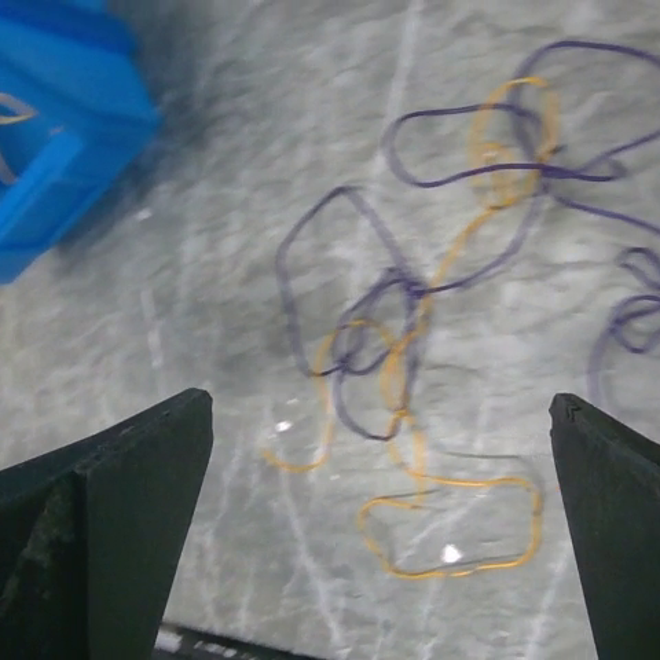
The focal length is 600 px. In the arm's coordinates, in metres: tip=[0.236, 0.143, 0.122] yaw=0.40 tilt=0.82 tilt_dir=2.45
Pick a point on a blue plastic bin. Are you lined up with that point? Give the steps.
Blue plastic bin: pixel (44, 48)
Going straight down, the gripper lands at: (512, 332)
Error right in the picture ≈ -0.197 m
Error up in the picture ≈ 0.123 m
Picture right, in the arm's axes = (cos(yaw), sin(yaw)) = (cos(0.40), sin(0.40)) = (0.921, 0.389)
Picture up, in the arm's axes = (-sin(yaw), cos(yaw)) = (-0.389, 0.921)
Move = error right × picture right + error up × picture up = -0.197 × (0.921, 0.389) + 0.123 × (-0.389, 0.921) = (-0.229, 0.037) m
New position = tip + move = (0.236, 0.143) + (-0.229, 0.037) = (0.007, 0.180) m
Length of the move = √((-0.229)² + 0.037²) = 0.232 m
Lined up (within 0.02 m)? 0.232 ≥ 0.02, so no
